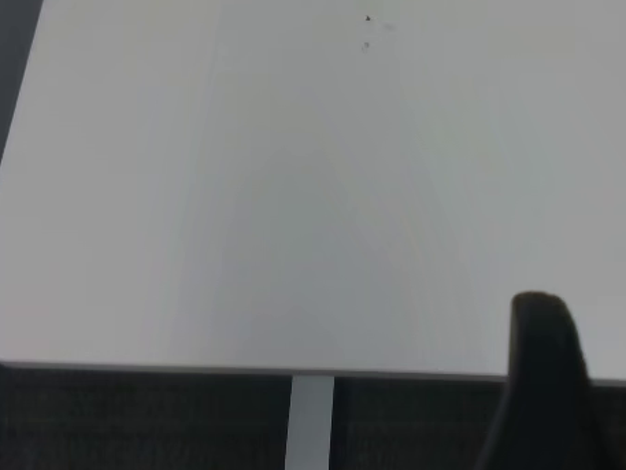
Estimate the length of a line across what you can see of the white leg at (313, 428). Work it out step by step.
Real size ≈ 6.2 cm
Endpoints: (288, 427), (330, 430)
Apparent size = sqrt((330 - 288)^2 + (430 - 427)^2) = 42 px
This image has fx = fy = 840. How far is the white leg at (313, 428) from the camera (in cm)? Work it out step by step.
Depth = focal length * real size / apparent size = 840 * 6.2 / 42 = 124.0 cm
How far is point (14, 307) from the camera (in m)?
0.46
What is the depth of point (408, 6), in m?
0.56
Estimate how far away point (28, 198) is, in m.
0.49
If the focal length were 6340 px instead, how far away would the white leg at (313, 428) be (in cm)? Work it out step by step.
Depth = focal length * real size / apparent size = 6340 * 6.2 / 42 = 935.9 cm
